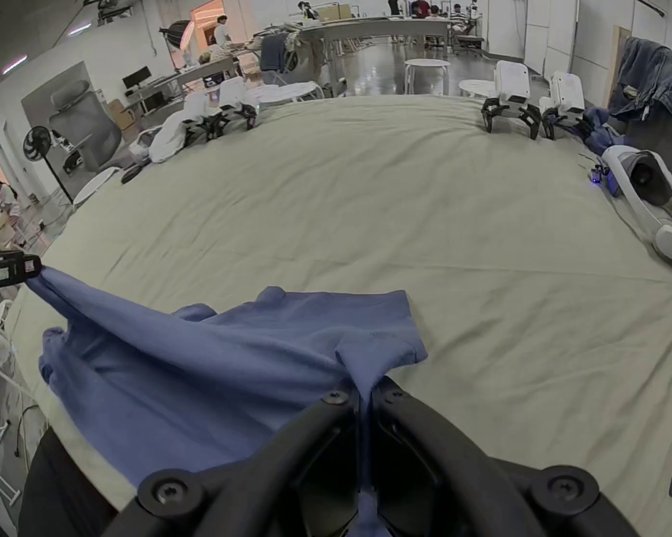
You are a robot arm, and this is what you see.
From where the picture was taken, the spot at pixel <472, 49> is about 3901 millimetres away.
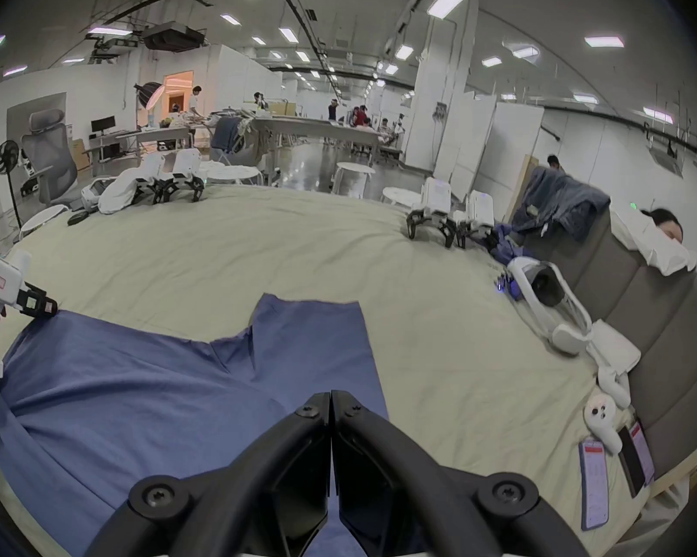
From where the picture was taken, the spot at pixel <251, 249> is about 502 millimetres away.
